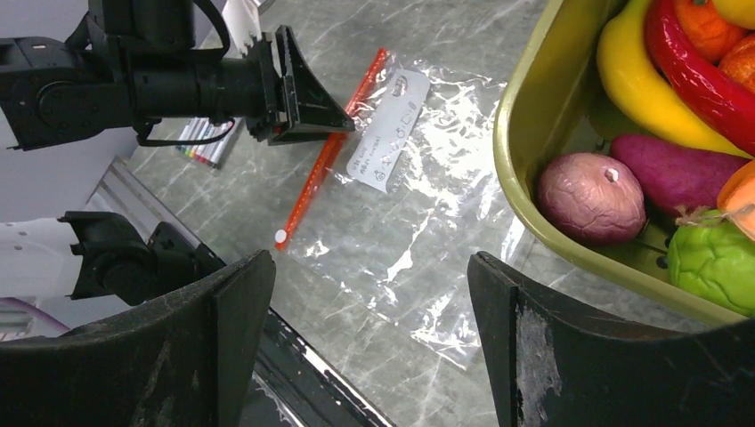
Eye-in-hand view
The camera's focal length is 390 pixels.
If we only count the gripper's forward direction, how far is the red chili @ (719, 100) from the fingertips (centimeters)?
12.8

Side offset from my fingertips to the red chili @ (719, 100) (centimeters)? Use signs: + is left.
-21.7

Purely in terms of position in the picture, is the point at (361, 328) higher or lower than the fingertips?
lower

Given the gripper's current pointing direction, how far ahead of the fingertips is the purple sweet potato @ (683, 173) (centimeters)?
10.3

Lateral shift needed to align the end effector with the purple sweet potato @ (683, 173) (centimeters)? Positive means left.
-20.5

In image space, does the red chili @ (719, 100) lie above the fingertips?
yes

